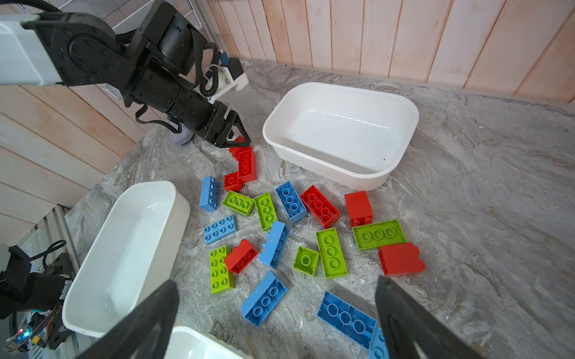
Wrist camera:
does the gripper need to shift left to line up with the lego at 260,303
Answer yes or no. Yes
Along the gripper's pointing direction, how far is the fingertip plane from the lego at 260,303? 11.5 cm
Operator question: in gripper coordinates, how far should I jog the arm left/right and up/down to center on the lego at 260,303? Left: 1.6 cm, down: 18.9 cm
